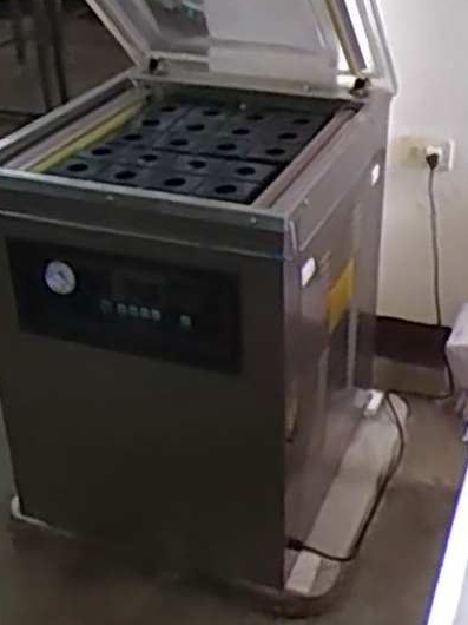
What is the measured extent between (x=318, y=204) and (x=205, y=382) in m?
0.353

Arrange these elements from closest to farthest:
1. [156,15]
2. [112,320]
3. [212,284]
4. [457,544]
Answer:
[457,544], [212,284], [112,320], [156,15]

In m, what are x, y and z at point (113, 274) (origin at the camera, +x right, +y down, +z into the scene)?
(-0.196, -0.063, 1.484)

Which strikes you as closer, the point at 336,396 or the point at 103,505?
the point at 103,505

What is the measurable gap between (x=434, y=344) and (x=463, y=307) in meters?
0.148

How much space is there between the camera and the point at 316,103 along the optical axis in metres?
1.756

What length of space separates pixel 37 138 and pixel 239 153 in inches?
14.46

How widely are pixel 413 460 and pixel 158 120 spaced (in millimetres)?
987

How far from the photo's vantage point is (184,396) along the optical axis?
5.113ft

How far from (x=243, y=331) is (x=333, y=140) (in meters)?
0.404

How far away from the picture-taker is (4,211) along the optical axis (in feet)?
4.769

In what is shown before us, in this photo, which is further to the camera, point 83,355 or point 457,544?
point 83,355

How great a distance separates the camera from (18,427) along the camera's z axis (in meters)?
1.791

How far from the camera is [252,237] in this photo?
51.56 inches

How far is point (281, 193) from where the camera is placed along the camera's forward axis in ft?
4.588

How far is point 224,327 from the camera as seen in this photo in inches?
57.07

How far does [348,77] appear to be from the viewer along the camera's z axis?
178.3cm

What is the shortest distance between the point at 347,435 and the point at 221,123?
78.3 cm

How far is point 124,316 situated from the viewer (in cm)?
153.1

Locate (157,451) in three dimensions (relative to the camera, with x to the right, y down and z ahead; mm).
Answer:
(-140, 253, 1669)

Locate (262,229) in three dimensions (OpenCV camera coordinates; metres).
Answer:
(0.041, -0.120, 1.300)

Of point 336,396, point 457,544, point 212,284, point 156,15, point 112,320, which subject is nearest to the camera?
point 457,544
